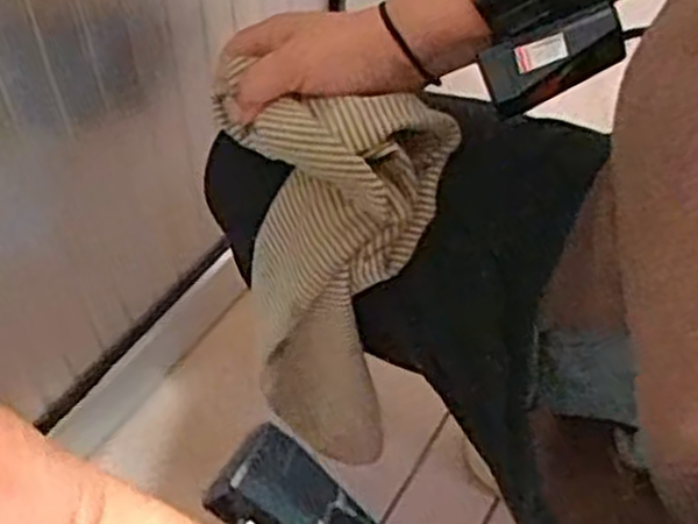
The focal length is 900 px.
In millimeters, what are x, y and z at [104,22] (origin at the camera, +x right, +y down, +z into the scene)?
(-144, -140, 525)

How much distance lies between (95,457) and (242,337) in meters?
0.173

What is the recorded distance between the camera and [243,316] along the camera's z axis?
2.774 ft

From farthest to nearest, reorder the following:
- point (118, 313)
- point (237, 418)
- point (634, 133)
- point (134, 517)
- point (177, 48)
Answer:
point (237, 418)
point (118, 313)
point (177, 48)
point (634, 133)
point (134, 517)

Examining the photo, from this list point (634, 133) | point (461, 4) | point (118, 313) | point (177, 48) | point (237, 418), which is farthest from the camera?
point (237, 418)

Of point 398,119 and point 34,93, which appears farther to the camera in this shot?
point 34,93

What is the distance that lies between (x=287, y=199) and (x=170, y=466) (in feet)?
1.155

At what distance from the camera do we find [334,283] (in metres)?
0.505

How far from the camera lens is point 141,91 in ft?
1.869

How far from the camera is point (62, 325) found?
657 millimetres

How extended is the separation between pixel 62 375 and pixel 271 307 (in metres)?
0.256

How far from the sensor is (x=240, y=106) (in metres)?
0.494

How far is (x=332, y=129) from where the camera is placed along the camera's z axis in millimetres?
465

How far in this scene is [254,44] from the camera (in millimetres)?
516

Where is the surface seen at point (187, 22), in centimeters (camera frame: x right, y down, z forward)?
(-10.1, -15.0, 56.1)

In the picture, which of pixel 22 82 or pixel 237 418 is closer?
pixel 22 82

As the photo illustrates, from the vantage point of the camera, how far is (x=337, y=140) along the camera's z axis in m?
0.465

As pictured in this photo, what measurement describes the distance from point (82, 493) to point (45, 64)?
0.346 metres

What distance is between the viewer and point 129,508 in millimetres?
240

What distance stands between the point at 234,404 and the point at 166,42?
0.367 m

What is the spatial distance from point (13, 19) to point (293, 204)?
185mm

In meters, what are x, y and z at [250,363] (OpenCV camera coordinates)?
(-0.091, 0.094, 0.834)

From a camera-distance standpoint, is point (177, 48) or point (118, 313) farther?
point (118, 313)
